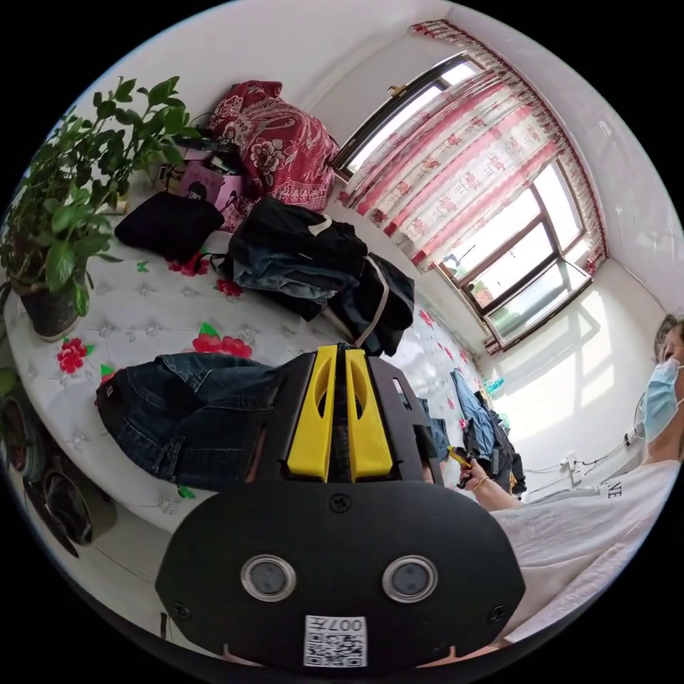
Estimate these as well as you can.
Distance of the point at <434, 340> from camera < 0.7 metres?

no

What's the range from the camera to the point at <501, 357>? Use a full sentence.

The camera's distance to the point at <501, 357> comes out to 2.15 metres.

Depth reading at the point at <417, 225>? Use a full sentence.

The camera sees the point at <417, 225> at a depth of 1.43 metres.

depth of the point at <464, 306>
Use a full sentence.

The distance from the camera to the point at <464, 306> is 2.01 metres.

